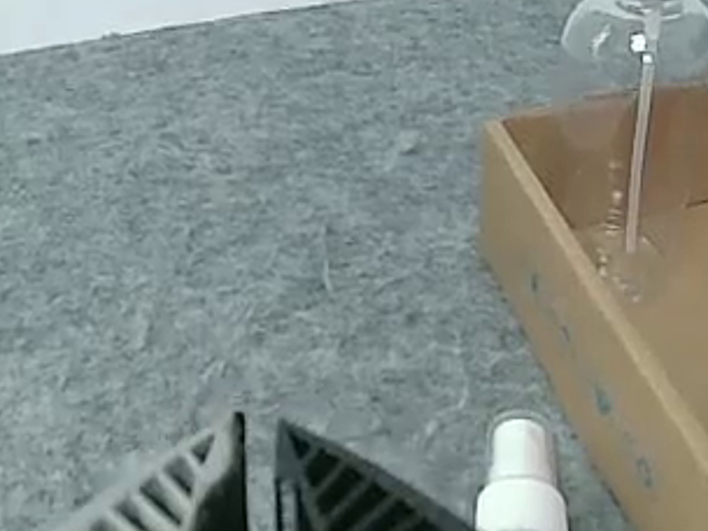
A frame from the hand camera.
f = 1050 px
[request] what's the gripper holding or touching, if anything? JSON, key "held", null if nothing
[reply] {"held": null}
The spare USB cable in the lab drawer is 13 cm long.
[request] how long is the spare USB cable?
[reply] The spare USB cable is 13 cm long.
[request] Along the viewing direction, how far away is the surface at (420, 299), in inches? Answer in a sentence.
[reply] The z-distance from the camera to the surface at (420, 299) is 16.8 inches.
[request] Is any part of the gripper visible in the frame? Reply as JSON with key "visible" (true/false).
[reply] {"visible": true}
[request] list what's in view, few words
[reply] Cardboard box, clear stemmed glass-like object, white-capped bottle, gripper fingers, grey speckled surface
